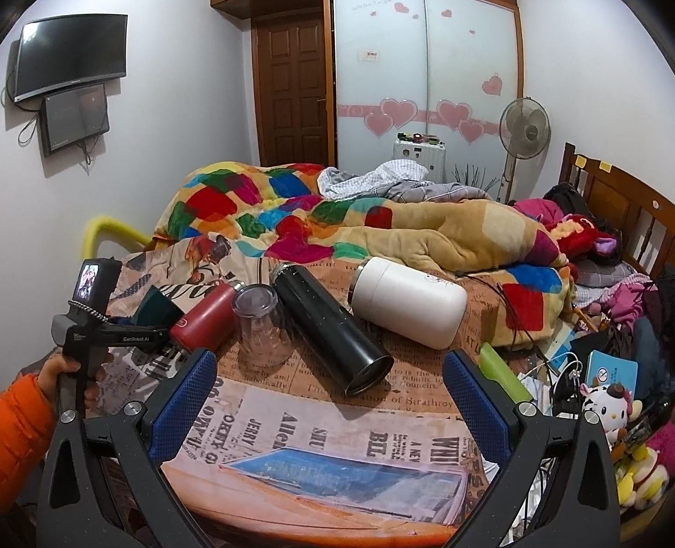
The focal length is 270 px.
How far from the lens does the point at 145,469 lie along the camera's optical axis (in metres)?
0.04

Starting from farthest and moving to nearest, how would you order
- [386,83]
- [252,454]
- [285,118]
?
[285,118]
[386,83]
[252,454]

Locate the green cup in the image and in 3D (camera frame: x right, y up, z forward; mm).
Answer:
[159, 309], at (-245, -48, 311)

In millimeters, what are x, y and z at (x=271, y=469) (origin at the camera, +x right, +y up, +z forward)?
(-63, -193, 208)

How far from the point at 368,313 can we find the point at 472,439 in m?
0.20

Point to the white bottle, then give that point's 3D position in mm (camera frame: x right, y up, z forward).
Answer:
(409, 302), at (82, -32, 295)

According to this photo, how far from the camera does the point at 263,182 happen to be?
0.97 m

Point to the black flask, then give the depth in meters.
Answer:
(331,328), 0.281 meters

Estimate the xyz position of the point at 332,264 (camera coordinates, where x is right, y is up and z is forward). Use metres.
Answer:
(-0.011, 0.020, 0.576)

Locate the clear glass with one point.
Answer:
[262,328]

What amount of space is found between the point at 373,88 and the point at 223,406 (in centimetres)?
215.4

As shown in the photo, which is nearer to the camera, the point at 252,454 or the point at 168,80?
the point at 252,454

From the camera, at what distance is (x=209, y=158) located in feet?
6.42

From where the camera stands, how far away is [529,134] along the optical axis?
46.70 inches

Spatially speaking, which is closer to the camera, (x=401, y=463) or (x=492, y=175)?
(x=401, y=463)

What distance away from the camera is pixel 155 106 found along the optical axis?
1.18 metres

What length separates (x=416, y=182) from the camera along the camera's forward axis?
81.6 cm

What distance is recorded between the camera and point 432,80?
154.6 centimetres

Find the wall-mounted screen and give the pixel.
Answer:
(70, 54)

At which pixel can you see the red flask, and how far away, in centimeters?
(205,320), 30.0 centimeters

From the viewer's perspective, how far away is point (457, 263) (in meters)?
0.60

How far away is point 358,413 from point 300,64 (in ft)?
9.54

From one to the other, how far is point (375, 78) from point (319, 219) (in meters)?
1.58
